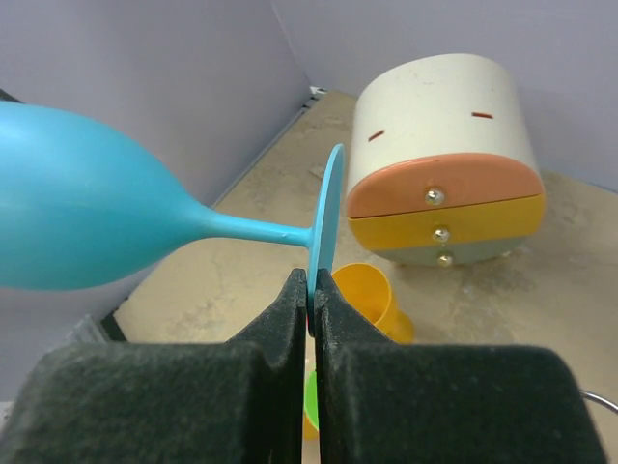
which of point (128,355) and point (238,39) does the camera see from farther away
point (238,39)

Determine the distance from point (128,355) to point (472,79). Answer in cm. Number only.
47.9

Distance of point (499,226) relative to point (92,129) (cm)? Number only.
43.4

